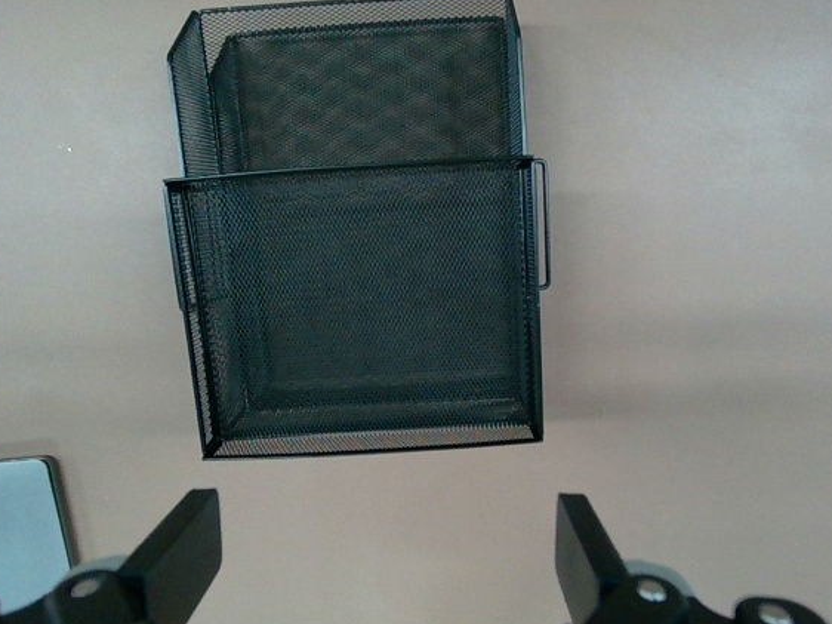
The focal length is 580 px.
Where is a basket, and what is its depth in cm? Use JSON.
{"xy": [360, 300], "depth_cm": 53.8}
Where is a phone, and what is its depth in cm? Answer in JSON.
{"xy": [11, 532], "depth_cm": 58.6}
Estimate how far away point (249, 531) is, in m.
0.586
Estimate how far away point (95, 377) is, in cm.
56.1
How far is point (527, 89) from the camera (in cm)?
51.0
